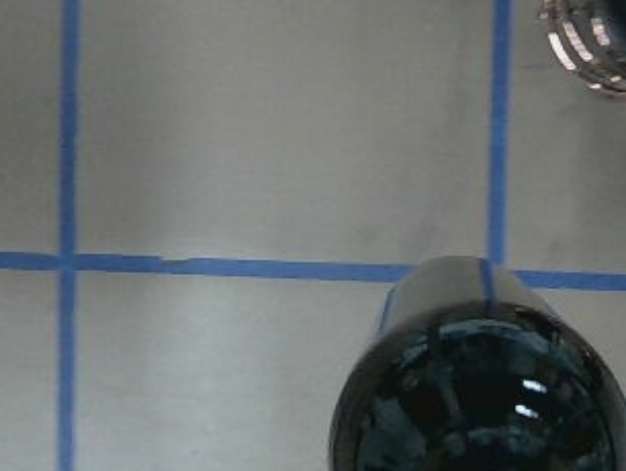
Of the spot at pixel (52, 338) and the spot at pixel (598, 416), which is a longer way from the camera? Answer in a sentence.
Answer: The farther one is the spot at pixel (52, 338).
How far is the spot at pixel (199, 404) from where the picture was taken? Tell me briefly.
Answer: 22.1 in.
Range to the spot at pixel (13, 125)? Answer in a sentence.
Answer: I'd say 22.2 in.
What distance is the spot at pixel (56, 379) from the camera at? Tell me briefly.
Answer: Looks like 22.6 in.
